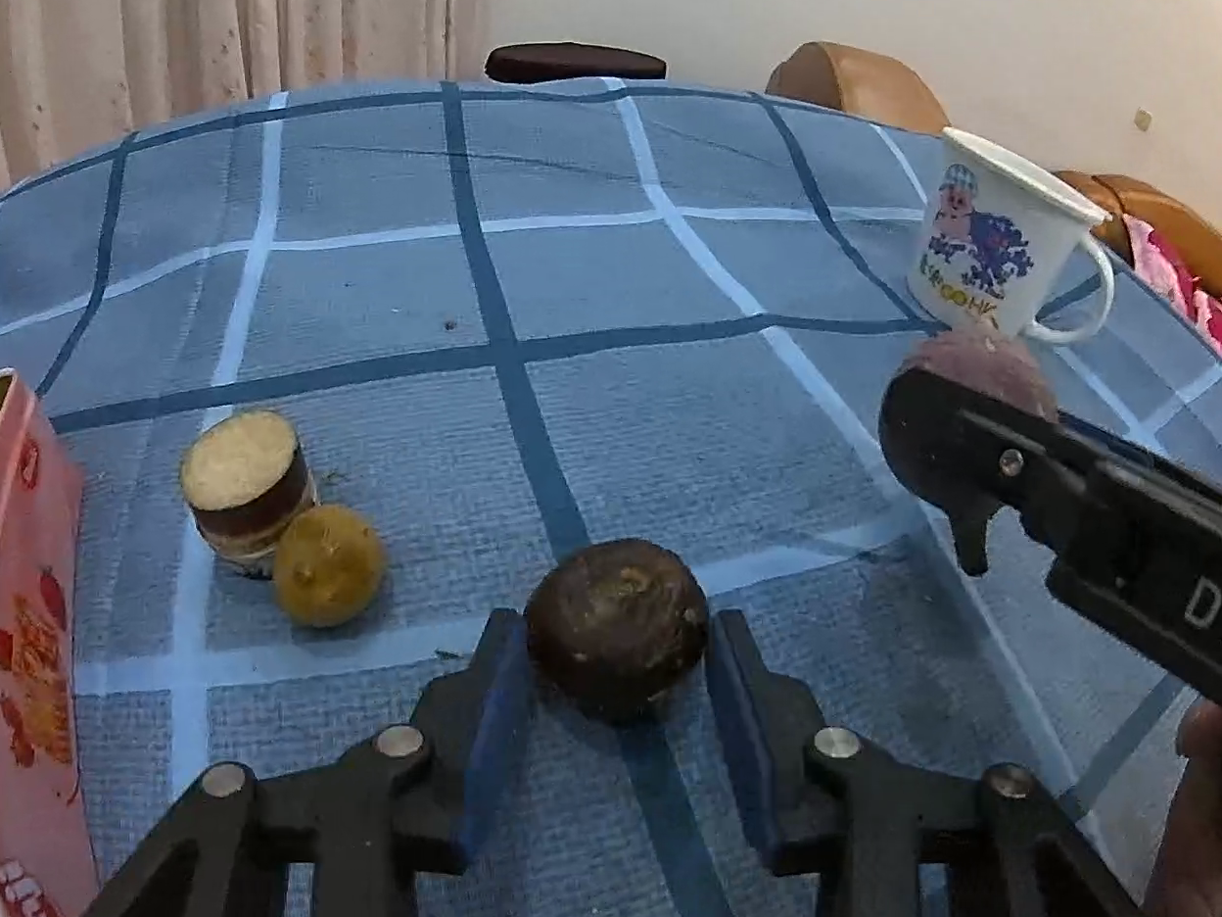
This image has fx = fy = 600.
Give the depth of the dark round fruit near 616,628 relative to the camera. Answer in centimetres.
around 11.3 centimetres
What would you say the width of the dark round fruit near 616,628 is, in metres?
around 0.036 metres
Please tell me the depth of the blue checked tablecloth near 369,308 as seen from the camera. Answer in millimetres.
around 215 millimetres
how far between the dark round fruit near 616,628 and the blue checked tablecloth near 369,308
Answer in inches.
around 6.6 inches
